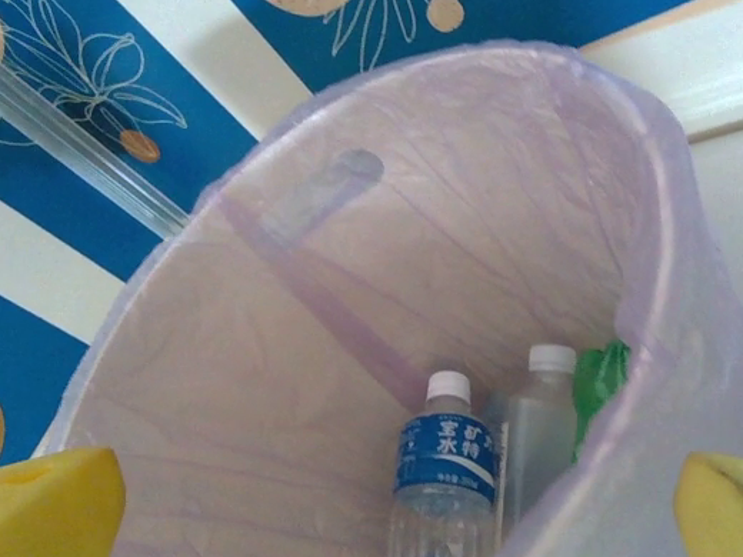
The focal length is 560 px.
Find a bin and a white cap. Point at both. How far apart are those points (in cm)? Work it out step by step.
Bin: pixel (466, 206), depth: about 32.3 cm
White cap: pixel (446, 383), depth: about 39.5 cm
Difference in the image plane: about 11.5 cm
Depth difference = 39.5 - 32.3 = 7.2 cm
Distance = sqrt(difference in the image plane^2 + depth difference^2) = sqrt(11.5^2 + 7.2^2) = 13.6 cm
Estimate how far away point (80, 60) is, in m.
0.70
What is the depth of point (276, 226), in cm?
31.7
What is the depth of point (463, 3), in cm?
50.9
